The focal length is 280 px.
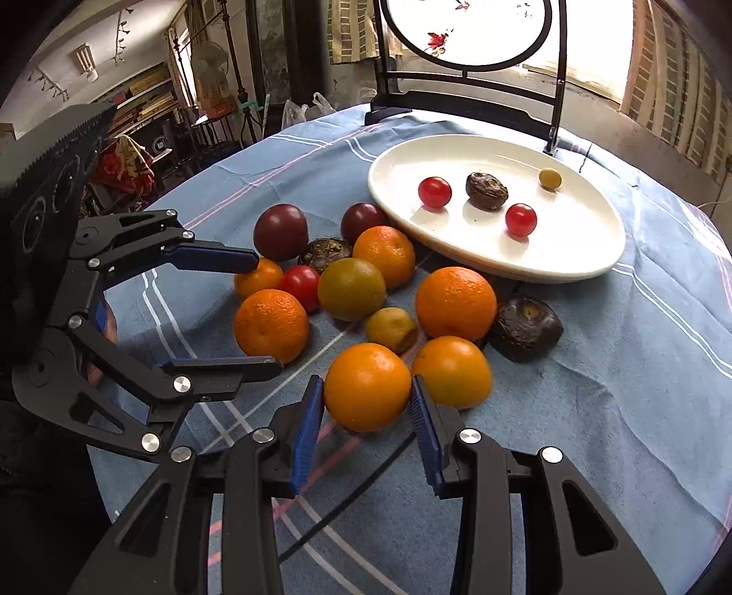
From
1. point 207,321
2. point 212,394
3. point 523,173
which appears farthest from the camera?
point 523,173

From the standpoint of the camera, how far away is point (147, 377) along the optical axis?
82 mm

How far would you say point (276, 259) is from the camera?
0.614 feet

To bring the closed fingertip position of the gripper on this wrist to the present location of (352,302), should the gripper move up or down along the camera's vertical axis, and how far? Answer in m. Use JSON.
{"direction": "up", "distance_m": 0.041}

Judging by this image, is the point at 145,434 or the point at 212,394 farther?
the point at 212,394

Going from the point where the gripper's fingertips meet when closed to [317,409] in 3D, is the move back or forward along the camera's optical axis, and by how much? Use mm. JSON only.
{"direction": "back", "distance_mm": 25}

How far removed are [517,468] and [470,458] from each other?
0.02 m

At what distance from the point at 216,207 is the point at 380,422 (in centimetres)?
33.3

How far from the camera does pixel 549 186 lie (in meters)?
0.25

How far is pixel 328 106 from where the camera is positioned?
3.466ft

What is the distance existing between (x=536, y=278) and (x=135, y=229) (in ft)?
0.81

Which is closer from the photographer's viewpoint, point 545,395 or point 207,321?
point 545,395

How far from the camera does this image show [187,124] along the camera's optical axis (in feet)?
8.95

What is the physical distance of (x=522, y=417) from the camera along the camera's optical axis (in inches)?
5.03

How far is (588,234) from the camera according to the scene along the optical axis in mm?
202

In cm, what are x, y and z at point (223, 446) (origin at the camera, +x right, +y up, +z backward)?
(-7.9, -7.4, -12.6)

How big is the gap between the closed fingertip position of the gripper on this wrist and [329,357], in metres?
0.04

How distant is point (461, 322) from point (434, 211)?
0.453ft

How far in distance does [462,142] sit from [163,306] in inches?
14.84

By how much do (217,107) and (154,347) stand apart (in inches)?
115.63

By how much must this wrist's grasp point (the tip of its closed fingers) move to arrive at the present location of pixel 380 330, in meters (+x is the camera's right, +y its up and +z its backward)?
(0.006, 0.026, -0.020)

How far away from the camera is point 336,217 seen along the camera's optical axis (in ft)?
0.82

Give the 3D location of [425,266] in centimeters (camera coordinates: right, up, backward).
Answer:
(4.3, 3.4, -20.4)

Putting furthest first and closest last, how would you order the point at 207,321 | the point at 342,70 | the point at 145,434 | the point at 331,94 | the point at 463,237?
the point at 331,94
the point at 342,70
the point at 463,237
the point at 207,321
the point at 145,434

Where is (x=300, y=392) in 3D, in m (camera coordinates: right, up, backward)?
(-0.037, -0.045, -0.148)

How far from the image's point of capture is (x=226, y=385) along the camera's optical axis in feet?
0.35

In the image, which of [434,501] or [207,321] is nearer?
[434,501]
